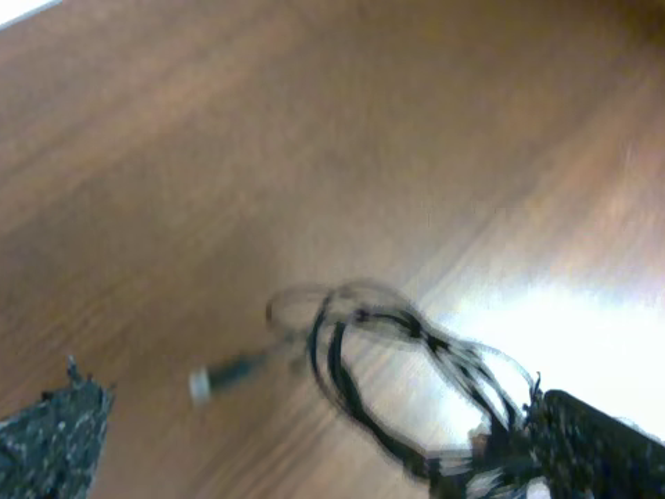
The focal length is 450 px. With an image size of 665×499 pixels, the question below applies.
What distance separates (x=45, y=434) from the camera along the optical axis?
0.241 feet

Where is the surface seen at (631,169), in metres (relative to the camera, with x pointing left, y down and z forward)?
(-0.348, -0.093, 0.522)

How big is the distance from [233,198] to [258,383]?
0.152 m

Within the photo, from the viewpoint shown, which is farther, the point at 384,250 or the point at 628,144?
the point at 628,144

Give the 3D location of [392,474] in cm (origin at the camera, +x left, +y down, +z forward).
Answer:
(-4.7, 17.7, 35.2)

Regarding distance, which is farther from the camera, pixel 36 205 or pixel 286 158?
pixel 286 158

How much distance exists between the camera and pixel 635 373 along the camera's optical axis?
44.4 centimetres

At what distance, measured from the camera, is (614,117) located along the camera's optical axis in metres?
0.540

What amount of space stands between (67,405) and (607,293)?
1.661ft

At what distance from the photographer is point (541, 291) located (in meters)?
0.440

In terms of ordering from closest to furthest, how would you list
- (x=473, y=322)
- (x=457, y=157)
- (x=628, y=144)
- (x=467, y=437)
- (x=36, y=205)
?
(x=36, y=205), (x=467, y=437), (x=473, y=322), (x=457, y=157), (x=628, y=144)

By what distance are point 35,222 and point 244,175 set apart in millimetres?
162

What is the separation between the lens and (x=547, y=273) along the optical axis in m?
0.448

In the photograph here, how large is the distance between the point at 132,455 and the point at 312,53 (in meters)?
0.381

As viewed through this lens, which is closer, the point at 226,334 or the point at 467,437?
the point at 226,334

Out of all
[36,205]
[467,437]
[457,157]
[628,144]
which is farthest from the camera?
[628,144]

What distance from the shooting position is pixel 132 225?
35.0 cm

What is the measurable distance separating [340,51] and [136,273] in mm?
290

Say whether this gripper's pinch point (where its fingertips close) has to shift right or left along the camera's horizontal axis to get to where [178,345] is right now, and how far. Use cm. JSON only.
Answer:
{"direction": "left", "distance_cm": 11.4}

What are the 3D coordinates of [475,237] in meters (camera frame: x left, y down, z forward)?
(-0.138, -0.011, 0.435)

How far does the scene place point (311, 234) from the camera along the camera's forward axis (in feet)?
1.276

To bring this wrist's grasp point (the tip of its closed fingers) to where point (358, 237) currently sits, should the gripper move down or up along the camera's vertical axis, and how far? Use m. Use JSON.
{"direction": "up", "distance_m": 0.044}

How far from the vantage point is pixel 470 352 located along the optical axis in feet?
1.313

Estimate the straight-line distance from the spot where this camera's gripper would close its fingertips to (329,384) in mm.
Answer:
273

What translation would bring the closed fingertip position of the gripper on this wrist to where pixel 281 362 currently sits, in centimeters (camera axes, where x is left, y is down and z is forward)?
(3.8, 5.5, 25.8)

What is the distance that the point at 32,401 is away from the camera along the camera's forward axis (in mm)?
300

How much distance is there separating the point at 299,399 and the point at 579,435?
287mm
